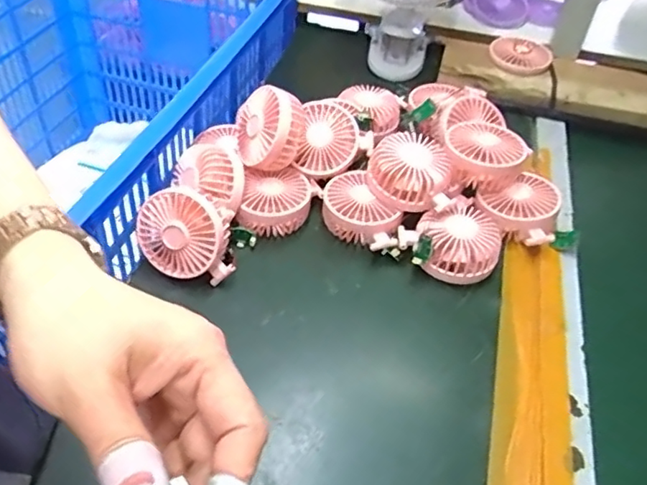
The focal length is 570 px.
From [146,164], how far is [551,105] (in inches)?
21.60

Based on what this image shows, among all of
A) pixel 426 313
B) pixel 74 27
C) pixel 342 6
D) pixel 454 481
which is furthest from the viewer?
pixel 74 27

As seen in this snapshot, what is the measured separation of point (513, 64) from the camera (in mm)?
809

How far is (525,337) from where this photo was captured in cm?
54.4

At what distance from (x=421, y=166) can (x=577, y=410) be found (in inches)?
10.56

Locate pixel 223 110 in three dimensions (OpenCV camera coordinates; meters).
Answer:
(-0.134, -0.177, 0.754)

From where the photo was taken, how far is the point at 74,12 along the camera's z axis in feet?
3.357

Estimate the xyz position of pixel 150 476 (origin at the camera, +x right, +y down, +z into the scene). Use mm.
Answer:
(-59, 80, 192)

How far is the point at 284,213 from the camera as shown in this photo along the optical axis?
59.7 cm

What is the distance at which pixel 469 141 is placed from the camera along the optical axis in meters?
0.637

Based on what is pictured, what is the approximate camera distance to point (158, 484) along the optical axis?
191 millimetres

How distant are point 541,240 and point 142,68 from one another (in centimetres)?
82.6

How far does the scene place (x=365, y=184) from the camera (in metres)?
0.618

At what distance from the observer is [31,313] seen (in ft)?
0.708

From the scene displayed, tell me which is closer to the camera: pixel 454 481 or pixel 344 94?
pixel 454 481

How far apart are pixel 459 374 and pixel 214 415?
352 millimetres

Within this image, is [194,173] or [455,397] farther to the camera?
[194,173]

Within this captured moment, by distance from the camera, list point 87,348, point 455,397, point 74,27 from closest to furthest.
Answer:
point 87,348 → point 455,397 → point 74,27

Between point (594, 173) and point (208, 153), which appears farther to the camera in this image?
point (594, 173)

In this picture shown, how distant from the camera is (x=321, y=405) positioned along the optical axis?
1.590 ft

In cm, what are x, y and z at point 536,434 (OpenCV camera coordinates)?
(17.4, 15.7, 47.8)

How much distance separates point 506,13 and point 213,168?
23.90 inches

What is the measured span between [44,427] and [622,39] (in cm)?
113.5
